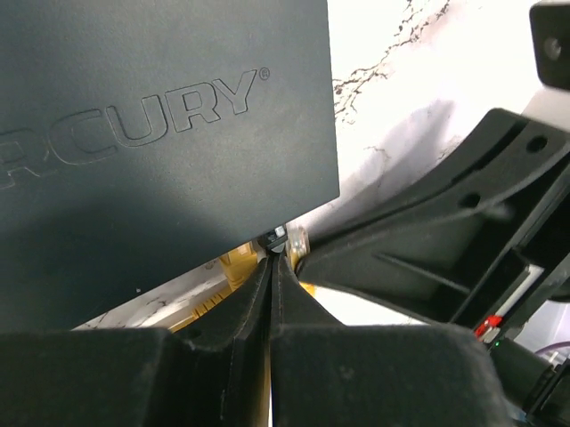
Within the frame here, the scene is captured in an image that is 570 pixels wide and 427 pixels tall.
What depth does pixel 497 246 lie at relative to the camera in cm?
15.0

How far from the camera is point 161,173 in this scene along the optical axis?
0.097 m

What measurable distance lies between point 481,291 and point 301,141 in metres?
0.109

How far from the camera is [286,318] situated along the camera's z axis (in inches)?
3.13

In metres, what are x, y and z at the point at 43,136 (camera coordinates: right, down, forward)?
(-0.056, -0.019, 0.079)

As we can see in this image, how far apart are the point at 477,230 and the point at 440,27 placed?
0.105m

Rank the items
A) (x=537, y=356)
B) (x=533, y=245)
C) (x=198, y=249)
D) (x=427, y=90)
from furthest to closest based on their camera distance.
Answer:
(x=537, y=356), (x=427, y=90), (x=533, y=245), (x=198, y=249)

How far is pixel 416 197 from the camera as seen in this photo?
162 mm

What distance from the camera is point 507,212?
0.147 metres

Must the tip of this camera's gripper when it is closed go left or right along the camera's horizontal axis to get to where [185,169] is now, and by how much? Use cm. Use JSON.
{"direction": "left", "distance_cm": 2.3}

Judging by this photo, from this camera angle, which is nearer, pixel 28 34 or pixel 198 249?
pixel 28 34

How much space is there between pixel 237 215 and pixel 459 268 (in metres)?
0.114

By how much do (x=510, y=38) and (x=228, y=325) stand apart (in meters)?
0.248

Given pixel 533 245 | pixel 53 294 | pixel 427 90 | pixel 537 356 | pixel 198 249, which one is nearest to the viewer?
pixel 53 294

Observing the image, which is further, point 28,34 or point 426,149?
point 426,149

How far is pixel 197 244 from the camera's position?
0.112 m

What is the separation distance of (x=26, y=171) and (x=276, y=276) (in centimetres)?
7.5

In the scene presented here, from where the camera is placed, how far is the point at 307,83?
113 mm

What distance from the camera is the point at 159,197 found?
100 mm

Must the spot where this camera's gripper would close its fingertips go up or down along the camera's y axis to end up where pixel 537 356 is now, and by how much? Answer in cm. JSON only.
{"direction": "down", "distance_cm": 13.4}

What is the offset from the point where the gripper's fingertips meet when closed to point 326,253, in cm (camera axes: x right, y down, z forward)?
(2.4, -0.2, 1.0)

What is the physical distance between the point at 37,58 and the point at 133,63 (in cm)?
1.9

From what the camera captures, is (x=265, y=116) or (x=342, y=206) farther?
(x=342, y=206)

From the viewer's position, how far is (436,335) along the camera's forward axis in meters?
0.033

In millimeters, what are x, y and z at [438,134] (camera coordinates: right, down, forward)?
(91, -50, 210)

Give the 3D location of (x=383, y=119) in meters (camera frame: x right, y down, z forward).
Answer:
(0.049, -0.050, 0.177)

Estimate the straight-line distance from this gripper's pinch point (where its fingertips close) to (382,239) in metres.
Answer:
0.051
